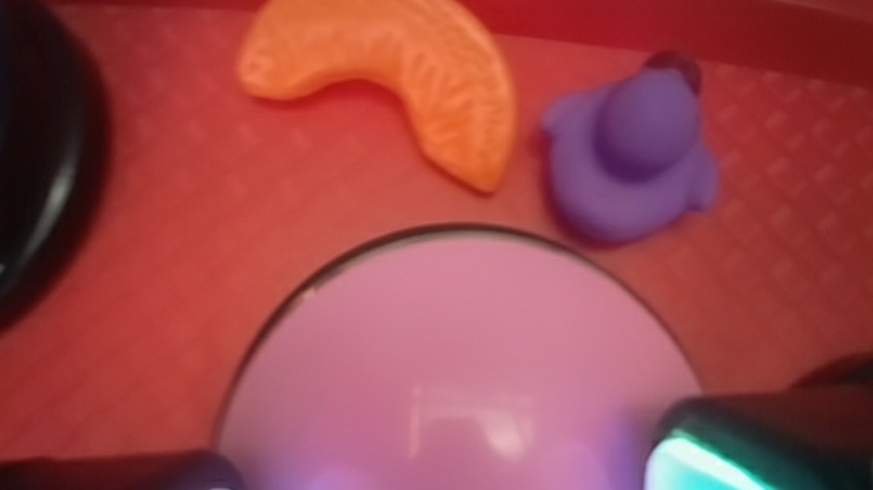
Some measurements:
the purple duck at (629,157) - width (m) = 0.03
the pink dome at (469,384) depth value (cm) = 7
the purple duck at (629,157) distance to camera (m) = 0.09
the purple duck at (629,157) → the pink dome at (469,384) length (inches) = 2
